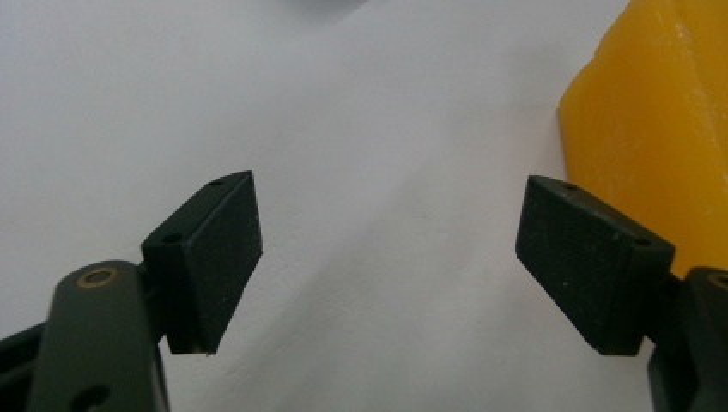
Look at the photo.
Operator: What distance separates the spot at pixel x=366, y=364 from the camera? In mm, please.
Robot: 140 millimetres
Operator: Which object lies further away from the lens, the spot at pixel x=359, y=153 or the spot at pixel x=608, y=242?
Robot: The spot at pixel x=359, y=153
Operator: is the spot at pixel x=296, y=251 closer than 70 millimetres to the camera
(Y/N)
Robot: N
Operator: At what distance from the camera does the spot at pixel x=342, y=299 appear? In mm, please.
Robot: 149 millimetres
Operator: What's the additional depth of the spot at pixel x=7, y=213 compared with the spot at pixel x=175, y=395? In mm, please.
Robot: 27 millimetres
